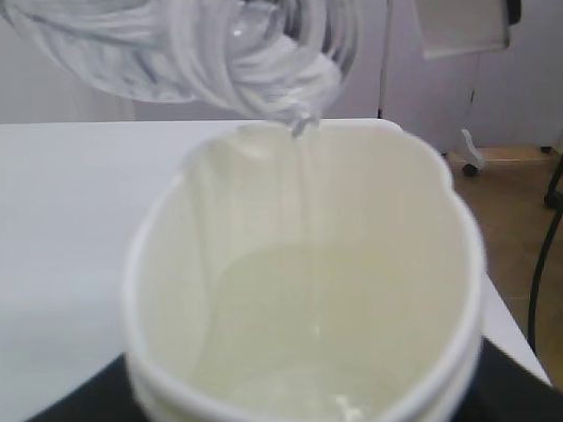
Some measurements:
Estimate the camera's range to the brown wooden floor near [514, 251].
The depth is 1.56m.

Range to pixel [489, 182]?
It's roughly 1.91m from the lens.

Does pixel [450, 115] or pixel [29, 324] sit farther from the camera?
Probably pixel [450, 115].

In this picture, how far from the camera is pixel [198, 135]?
The depth is 0.50m.

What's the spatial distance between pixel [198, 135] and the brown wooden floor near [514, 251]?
Roughly 1.33m.

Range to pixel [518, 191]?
Maybe 1.86m.

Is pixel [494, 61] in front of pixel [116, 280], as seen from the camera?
no

